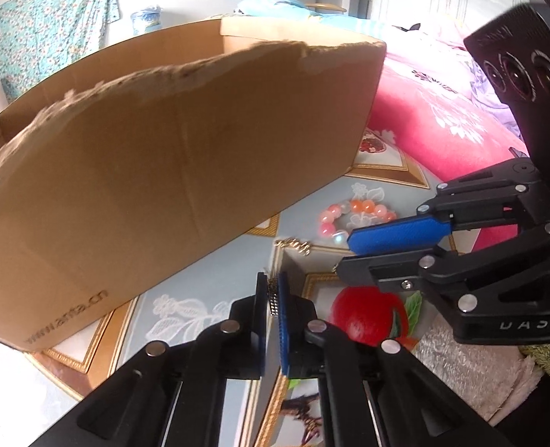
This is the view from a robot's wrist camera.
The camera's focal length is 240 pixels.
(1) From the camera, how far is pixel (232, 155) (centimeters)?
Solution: 10.0 cm
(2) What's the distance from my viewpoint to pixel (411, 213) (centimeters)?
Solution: 17.0 cm
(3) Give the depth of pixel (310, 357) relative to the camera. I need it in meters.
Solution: 0.069 m
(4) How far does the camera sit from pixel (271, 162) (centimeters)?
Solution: 12.0 cm
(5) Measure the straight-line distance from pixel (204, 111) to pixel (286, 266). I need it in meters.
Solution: 0.097 m
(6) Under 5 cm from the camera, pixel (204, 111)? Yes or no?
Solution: No
